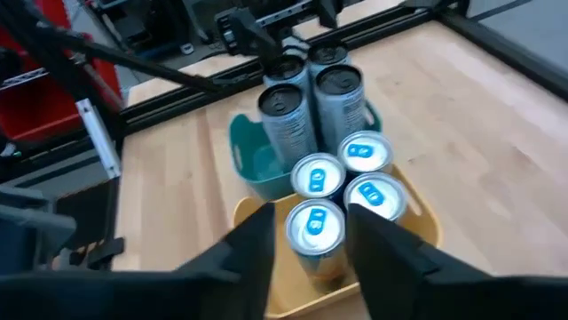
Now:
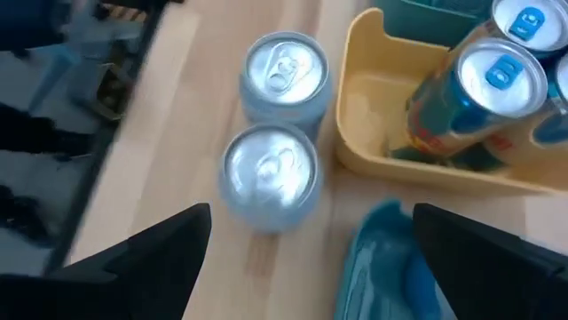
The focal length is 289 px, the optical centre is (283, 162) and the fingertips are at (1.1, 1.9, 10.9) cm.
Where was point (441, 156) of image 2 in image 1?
[332, 278]
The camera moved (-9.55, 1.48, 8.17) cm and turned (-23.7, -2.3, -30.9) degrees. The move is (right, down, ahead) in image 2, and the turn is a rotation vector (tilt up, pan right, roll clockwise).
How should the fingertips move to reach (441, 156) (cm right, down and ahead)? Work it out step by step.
Match in image 1: (332, 278)
Lens distortion: small
With the camera's turn undone = (332, 278) rotated by (23.7, 2.3, 30.9) degrees = (308, 169)
Parallax in x = 308 − 441 = -133 px
Pixels from centre = 308 − 283 = 25 px
Depth = (focal length × move right − pixels from centre × move ahead) ÷ parallax = (289 × (-9.55) − 25 × 8.17) ÷ (-133) = (-2759.95 − 204.25) ÷ (-133) = -2964.2 ÷ (-133) = 22.3 cm
Right of the camera = (x − centre x) × depth ÷ focal length = (441 − 283) × 22.3 ÷ 289 = 12.2 cm
Down from the camera = (y − centre y) × depth ÷ focal length = (156 − 162) × 22.3 ÷ 289 = -0.5 cm
From the fingertips = (right, down, depth) − fingertips = (12.2, -0.5, 22.3) − (1.1, 1.9, 10.9) = (11.1, -2.4, 11.4) cm
Between the fingers? no
